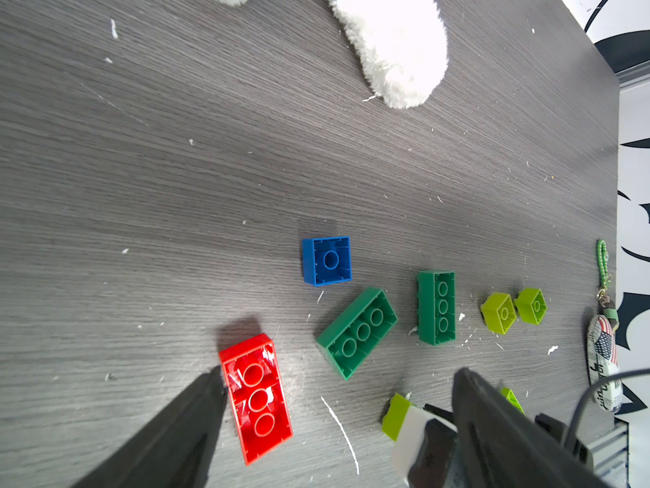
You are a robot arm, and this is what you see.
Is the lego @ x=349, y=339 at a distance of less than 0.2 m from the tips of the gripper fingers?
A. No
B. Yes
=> B.
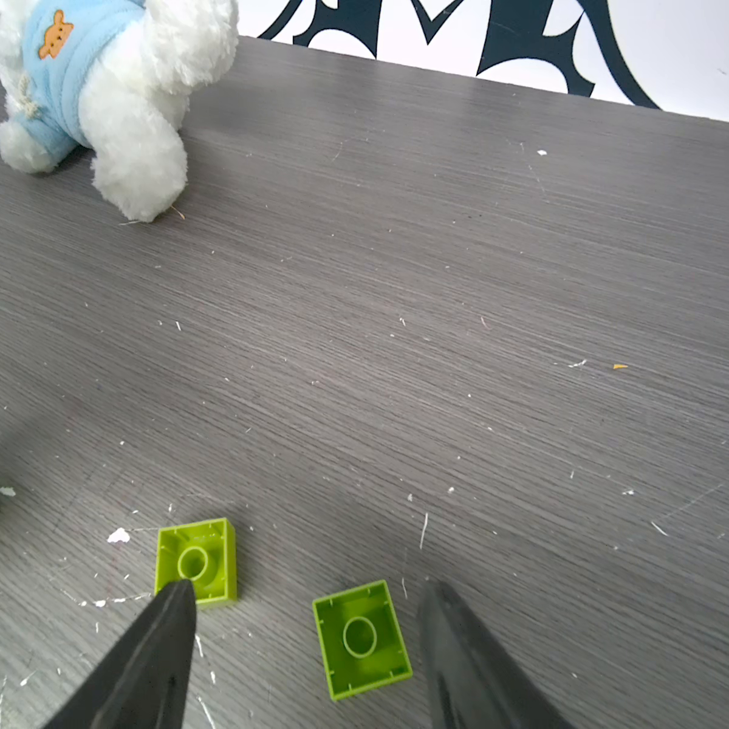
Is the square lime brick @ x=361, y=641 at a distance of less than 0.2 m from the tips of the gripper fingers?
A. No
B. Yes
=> B.
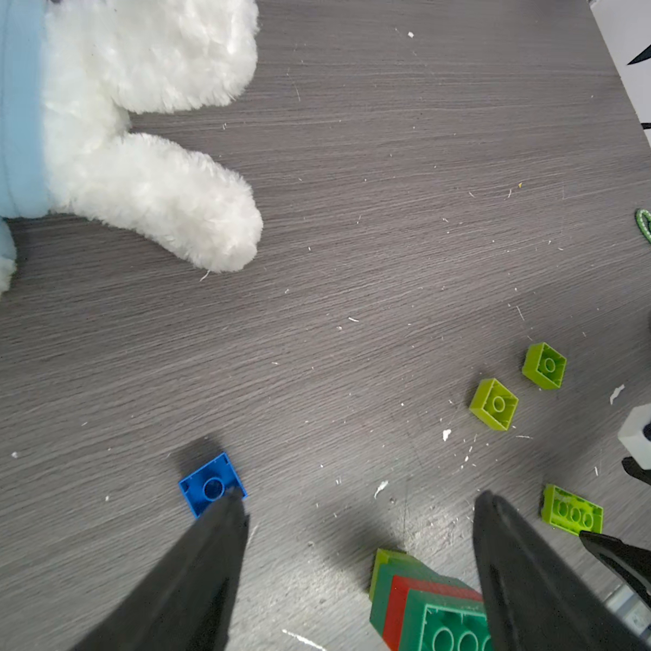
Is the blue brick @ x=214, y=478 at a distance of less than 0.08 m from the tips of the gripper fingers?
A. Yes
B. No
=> B.
